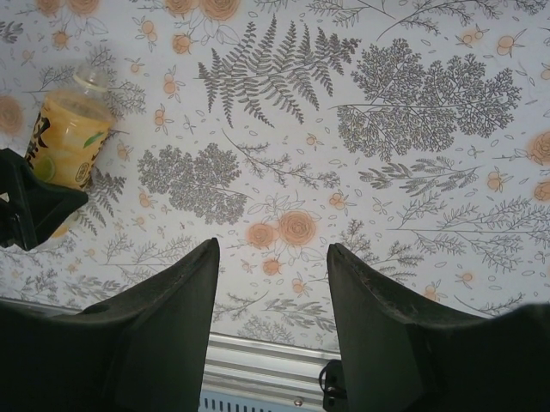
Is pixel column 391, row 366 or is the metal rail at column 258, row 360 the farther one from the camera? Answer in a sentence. For pixel column 391, row 366 versus the metal rail at column 258, row 360, the deeper object is the metal rail at column 258, row 360.
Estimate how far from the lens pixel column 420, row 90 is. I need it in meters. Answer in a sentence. The range from the camera to pixel column 420, row 90 is 0.303 m.
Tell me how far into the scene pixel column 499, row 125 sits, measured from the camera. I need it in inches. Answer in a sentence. From the viewpoint of this photo, pixel column 499, row 125 is 11.7 in away.
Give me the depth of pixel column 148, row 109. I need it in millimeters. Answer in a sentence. Pixel column 148, row 109 has a depth from the camera of 360 mm.
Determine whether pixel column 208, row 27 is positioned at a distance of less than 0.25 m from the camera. No
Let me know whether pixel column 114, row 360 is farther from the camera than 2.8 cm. Yes
